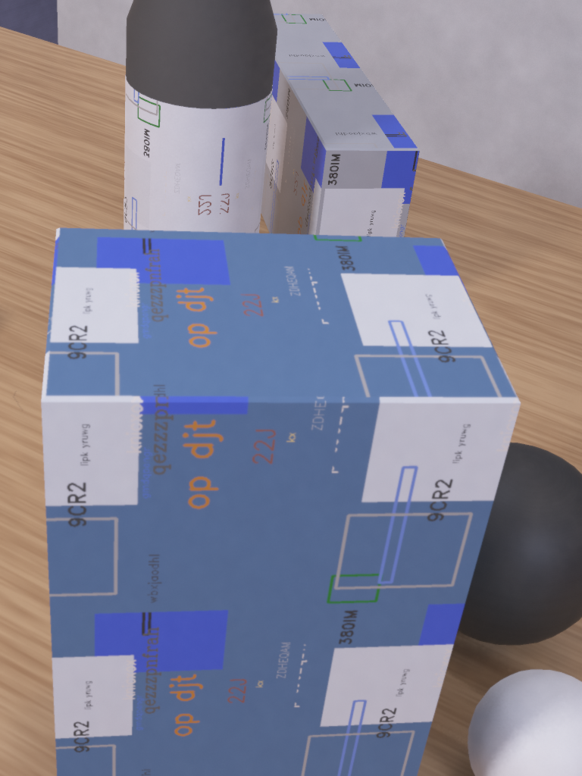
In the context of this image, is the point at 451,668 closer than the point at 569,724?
No

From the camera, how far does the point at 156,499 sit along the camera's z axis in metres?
0.218

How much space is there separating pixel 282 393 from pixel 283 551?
40 millimetres

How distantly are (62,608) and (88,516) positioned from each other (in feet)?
0.089

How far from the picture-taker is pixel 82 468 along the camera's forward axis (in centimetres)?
21.1

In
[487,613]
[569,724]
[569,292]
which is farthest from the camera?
[569,292]

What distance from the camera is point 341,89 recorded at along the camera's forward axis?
0.533m

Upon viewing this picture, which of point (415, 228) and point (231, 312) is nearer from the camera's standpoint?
point (231, 312)

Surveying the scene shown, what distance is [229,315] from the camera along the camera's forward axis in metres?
0.229

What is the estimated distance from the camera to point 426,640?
25.5 cm

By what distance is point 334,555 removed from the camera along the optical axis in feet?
0.768

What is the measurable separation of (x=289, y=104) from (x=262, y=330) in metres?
0.335

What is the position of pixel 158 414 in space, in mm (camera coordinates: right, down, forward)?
(-25, 5, 206)

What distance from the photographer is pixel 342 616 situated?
0.807 ft

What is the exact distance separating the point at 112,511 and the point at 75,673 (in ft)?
0.162

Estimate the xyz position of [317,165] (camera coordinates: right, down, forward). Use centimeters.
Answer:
(1.2, -9.9, 49.0)

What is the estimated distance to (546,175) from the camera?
3.365ft

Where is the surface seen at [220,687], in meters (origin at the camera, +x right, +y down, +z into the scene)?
(-0.016, 0.069, 0.255)

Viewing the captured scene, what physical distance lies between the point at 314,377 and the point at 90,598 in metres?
0.068

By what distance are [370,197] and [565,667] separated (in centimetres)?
22.6

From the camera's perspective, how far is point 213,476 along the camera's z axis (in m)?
0.216

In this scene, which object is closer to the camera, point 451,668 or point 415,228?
point 451,668

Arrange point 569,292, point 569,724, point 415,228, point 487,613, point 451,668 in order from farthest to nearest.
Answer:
1. point 415,228
2. point 569,292
3. point 451,668
4. point 487,613
5. point 569,724
